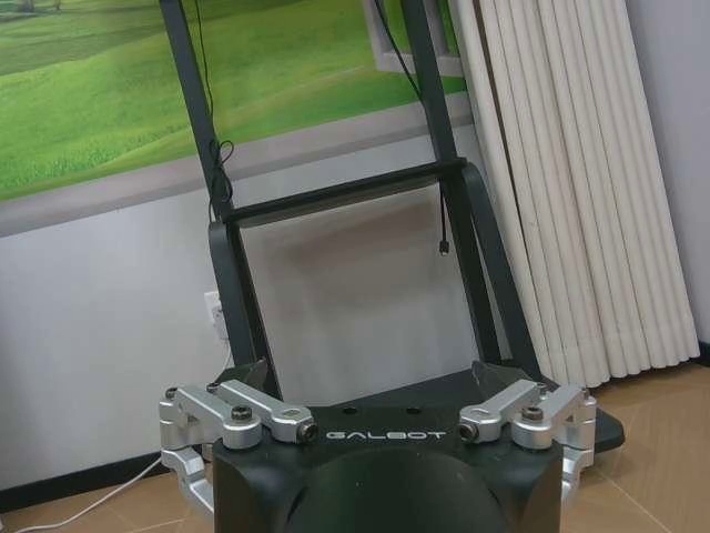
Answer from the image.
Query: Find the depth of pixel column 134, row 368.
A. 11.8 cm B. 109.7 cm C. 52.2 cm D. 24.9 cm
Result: B
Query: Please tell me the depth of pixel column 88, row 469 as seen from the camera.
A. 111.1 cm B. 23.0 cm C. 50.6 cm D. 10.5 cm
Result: A
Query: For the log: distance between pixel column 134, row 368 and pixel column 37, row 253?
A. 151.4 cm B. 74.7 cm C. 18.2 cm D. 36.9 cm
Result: D
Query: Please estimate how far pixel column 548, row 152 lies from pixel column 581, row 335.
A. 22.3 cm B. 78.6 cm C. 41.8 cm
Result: C
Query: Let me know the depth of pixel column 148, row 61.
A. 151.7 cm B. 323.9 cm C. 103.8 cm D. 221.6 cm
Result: C
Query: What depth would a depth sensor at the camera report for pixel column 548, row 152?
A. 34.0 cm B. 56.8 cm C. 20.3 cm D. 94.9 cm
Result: D
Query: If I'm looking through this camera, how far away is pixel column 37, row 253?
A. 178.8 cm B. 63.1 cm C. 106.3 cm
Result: C
